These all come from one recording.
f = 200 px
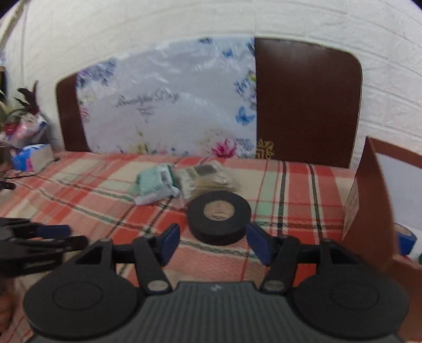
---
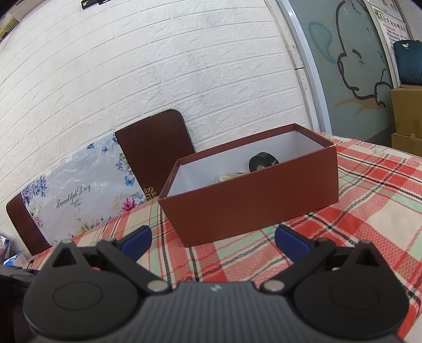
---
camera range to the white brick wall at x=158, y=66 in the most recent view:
20.5 in
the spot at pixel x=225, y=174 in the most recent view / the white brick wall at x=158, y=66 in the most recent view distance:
16.0 in
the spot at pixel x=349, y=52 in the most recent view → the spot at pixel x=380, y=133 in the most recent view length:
20.4 in
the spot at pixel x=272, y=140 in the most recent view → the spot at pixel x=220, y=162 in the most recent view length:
5.0 in
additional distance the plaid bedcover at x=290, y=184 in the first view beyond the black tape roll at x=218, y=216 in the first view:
2.6 in
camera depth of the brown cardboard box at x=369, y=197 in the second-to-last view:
4.9 in
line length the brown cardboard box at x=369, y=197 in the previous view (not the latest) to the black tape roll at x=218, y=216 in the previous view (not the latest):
6.2 in
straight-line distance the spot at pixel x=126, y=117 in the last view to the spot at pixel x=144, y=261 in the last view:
17.0 in
